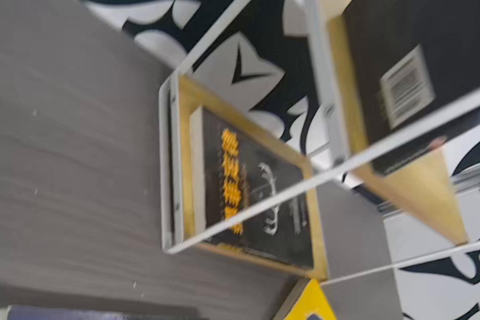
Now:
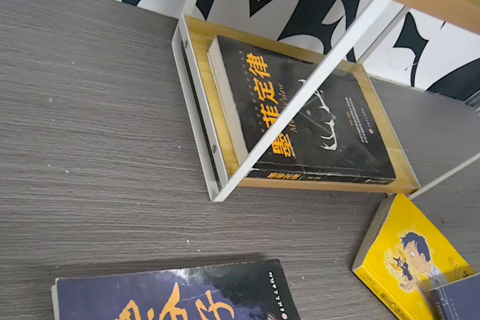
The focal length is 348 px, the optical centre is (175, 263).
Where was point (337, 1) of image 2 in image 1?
[304, 98]
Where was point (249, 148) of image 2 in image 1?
[207, 217]
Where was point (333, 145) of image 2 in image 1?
[273, 229]
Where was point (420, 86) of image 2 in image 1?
[347, 184]
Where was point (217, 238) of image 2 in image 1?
[160, 287]
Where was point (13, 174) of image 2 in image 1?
out of view
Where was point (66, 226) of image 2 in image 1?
[24, 247]
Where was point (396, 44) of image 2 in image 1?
hidden
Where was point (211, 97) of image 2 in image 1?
[184, 159]
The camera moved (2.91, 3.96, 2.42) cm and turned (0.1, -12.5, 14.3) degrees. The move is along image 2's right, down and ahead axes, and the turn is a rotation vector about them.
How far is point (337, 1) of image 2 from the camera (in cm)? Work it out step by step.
In image 1: (304, 98)
Lens distortion: small, but non-square pixels can throw off triangulation
Depth by eye ≈ 50.4 cm
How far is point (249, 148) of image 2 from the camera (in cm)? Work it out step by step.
In image 1: (207, 217)
Lens distortion: small, but non-square pixels can throw off triangulation
Depth by eye ≈ 32.0 cm
